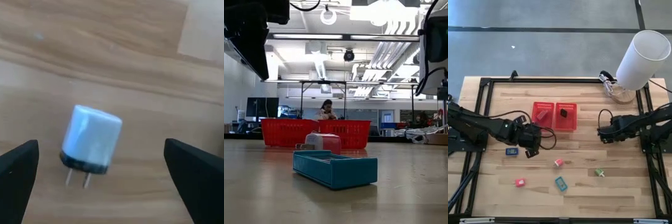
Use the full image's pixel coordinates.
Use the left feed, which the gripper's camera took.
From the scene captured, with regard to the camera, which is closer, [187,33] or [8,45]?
[8,45]

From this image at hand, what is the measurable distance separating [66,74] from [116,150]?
0.07 meters

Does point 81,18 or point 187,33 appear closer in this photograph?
point 81,18

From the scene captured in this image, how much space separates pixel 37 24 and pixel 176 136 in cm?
13.2

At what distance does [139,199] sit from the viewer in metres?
0.17

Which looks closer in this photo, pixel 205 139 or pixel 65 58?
pixel 65 58

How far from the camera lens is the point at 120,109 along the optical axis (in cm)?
15.1

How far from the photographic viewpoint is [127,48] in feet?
0.48

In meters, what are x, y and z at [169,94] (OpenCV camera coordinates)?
(0.044, -0.014, 0.162)

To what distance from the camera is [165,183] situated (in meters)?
0.18

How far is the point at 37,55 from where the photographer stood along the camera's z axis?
0.416ft

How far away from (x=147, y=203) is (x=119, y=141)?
0.208 ft

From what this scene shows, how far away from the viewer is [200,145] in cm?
17.7

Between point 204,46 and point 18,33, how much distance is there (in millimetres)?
137

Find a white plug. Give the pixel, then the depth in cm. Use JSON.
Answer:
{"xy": [90, 144], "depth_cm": 11.7}

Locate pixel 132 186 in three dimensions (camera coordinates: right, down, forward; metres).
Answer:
(0.016, 0.061, 0.167)

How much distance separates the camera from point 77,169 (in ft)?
0.39

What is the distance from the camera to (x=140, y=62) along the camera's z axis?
15.0 centimetres
